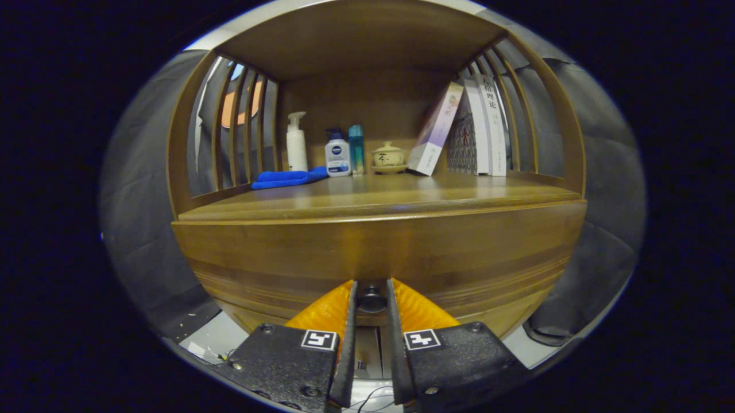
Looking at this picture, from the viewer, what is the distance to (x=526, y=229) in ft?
0.41

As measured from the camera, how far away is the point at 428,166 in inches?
12.20

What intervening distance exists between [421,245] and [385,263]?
3.2 centimetres

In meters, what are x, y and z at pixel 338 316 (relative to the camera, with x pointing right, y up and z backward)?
(-0.020, -0.073, -0.090)

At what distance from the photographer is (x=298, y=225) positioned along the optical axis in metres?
0.13

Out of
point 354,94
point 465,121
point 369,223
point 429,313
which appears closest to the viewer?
point 429,313

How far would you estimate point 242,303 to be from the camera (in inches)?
6.14

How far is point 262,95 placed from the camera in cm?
30.6

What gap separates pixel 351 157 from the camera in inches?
16.92

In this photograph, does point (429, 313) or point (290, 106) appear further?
point (290, 106)

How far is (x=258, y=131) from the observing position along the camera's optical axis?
1.102ft

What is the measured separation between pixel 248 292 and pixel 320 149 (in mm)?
418

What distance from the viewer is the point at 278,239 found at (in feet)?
0.44

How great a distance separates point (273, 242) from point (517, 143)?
40.5cm

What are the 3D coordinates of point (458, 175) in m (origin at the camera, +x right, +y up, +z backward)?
(0.168, 0.076, -0.330)

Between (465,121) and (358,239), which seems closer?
(358,239)

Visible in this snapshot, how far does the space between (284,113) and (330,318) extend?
554mm
